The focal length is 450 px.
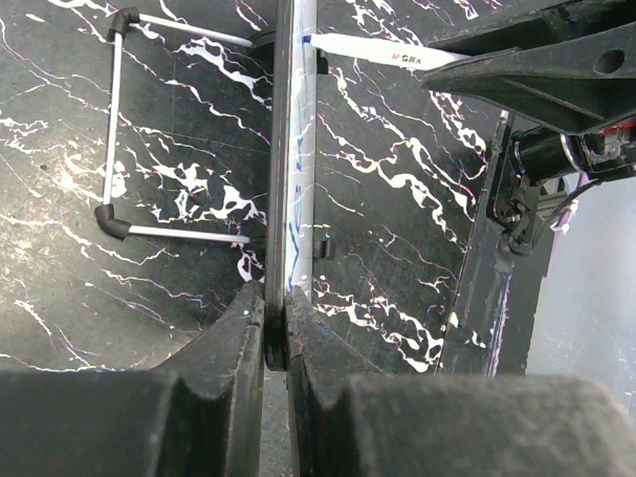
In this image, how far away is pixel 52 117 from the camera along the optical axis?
0.881 feet

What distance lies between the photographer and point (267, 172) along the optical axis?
1.155ft

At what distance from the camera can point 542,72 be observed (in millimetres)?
183

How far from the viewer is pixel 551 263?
1.822ft

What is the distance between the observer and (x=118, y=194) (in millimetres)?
284

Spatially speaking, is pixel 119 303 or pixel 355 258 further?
pixel 355 258

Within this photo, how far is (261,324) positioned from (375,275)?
0.30 meters

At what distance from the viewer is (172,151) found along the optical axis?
0.31 meters

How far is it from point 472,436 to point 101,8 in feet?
1.16

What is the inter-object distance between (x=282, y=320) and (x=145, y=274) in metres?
0.19

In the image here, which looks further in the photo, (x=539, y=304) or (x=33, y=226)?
(x=539, y=304)

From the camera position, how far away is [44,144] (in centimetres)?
26.4

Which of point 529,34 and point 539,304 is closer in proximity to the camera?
point 529,34

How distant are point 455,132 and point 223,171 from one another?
27.7cm

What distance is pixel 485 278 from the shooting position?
481mm

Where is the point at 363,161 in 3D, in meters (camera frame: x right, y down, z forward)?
(0.039, -0.069, 0.411)

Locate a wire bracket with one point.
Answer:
(111, 139)

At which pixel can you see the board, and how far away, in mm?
[290, 139], 137 mm

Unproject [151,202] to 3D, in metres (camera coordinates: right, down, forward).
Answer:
(-0.112, -0.024, 0.295)
